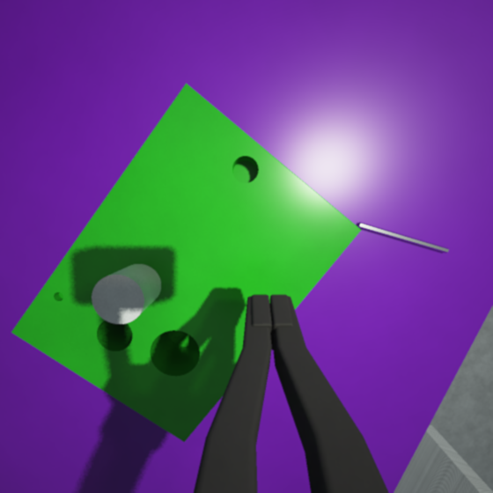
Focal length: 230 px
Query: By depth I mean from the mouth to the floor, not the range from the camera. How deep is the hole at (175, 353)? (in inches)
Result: approximately 1.4 inches
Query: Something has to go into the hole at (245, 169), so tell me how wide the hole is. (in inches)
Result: approximately 0.7 inches
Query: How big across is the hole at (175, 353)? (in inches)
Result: approximately 1.4 inches
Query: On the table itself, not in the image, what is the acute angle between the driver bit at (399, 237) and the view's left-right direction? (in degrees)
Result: approximately 16 degrees
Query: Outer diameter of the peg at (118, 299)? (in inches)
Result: approximately 1.1 inches
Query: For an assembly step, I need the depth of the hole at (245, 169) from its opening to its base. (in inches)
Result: approximately 0.5 inches
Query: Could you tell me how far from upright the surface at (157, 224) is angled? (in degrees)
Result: approximately 90 degrees
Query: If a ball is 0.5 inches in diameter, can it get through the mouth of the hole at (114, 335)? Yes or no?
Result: yes
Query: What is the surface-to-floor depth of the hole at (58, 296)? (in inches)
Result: approximately 0.2 inches
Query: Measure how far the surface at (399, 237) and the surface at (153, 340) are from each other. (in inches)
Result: approximately 8.3 inches
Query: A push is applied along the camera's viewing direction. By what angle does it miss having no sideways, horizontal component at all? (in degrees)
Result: approximately 8 degrees
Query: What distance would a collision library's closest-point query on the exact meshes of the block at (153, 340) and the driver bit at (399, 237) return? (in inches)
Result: approximately 0.7 inches
